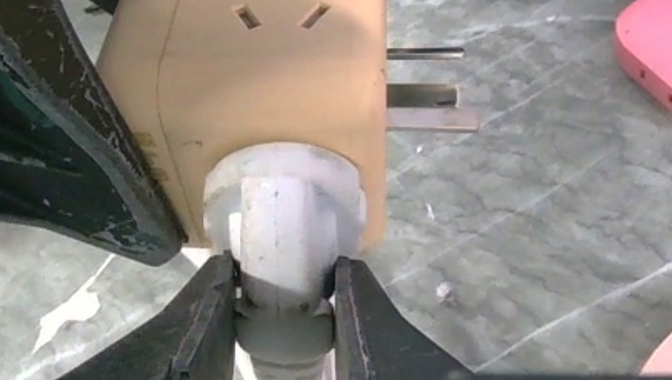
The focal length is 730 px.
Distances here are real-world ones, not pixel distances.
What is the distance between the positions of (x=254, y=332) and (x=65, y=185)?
49 millimetres

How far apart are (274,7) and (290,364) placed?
72 mm

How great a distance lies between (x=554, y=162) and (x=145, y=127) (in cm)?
16.0

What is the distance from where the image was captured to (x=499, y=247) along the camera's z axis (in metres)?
0.249

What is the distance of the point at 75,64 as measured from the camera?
0.394ft

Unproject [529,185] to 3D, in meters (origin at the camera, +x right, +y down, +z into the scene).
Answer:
(0.067, -0.001, 0.253)

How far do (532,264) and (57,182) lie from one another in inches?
6.28

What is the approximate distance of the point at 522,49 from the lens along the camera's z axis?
10.63 inches

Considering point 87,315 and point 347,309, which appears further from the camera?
point 87,315

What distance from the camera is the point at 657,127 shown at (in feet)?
0.808

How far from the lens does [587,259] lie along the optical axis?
0.239 metres

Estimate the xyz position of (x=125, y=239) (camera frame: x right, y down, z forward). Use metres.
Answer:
(-0.046, 0.011, 0.159)

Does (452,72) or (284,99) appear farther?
(452,72)

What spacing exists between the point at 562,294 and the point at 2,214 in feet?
0.562

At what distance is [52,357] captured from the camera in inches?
11.34

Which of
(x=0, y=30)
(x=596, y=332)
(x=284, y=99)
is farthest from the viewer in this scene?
(x=596, y=332)

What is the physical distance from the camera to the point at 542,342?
23.5 centimetres

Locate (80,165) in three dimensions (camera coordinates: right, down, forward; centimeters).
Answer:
(-4.9, -0.5, 13.9)

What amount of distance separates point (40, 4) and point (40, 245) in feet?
0.726

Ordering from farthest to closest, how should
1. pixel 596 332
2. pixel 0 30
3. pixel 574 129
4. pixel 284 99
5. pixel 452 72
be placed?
1. pixel 452 72
2. pixel 574 129
3. pixel 596 332
4. pixel 284 99
5. pixel 0 30

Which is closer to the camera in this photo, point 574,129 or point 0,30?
point 0,30

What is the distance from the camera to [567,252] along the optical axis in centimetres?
24.2

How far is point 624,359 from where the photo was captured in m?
0.226
